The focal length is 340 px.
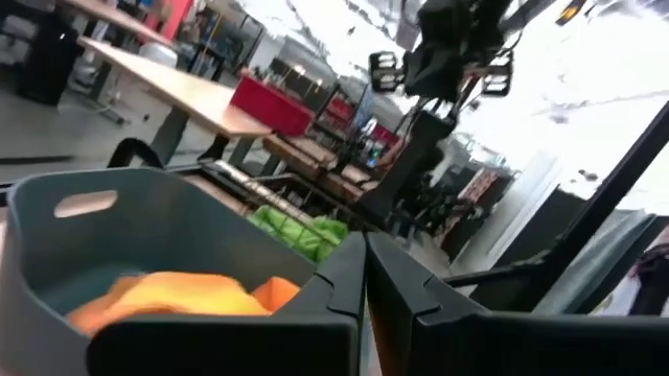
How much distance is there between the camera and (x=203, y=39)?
5.04 m

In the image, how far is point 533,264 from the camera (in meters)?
0.68

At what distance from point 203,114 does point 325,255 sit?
3.746 feet

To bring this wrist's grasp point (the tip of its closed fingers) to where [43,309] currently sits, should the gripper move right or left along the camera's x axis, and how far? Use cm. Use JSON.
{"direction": "left", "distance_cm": 18.9}

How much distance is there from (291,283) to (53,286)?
0.21 metres

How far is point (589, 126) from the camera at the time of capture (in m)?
4.28

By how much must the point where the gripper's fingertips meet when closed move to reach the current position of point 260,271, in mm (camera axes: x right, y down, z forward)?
(-92, 68, 256)

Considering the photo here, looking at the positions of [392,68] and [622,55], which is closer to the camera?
[392,68]

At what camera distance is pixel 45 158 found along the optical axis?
204.8cm

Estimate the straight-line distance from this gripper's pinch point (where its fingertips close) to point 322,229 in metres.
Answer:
0.52

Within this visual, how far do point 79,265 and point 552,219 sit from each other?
4076 millimetres

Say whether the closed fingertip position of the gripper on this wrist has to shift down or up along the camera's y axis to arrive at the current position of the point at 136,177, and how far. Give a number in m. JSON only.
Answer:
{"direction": "up", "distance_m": 0.033}

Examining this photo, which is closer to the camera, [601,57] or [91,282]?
[91,282]

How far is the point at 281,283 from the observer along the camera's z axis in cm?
35.5

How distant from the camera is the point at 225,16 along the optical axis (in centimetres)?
507.7

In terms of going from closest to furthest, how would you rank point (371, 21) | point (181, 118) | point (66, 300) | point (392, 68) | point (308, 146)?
point (66, 300) → point (392, 68) → point (181, 118) → point (308, 146) → point (371, 21)

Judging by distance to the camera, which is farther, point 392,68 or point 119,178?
point 392,68

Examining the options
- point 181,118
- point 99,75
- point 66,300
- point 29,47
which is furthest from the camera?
point 99,75

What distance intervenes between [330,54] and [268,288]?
17.697 feet

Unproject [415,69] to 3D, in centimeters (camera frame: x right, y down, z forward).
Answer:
(9.5, -14.6, 40.5)

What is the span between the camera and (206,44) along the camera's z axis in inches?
199.37

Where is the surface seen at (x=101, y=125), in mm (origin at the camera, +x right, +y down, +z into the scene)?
(-2065, -571, 2947)

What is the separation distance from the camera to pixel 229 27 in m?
5.10

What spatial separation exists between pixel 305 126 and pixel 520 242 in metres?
2.88

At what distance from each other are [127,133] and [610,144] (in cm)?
530.3

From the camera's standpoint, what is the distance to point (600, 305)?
2369 mm

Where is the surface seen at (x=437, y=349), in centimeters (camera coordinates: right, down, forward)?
(1.5, 2.4, 5.1)
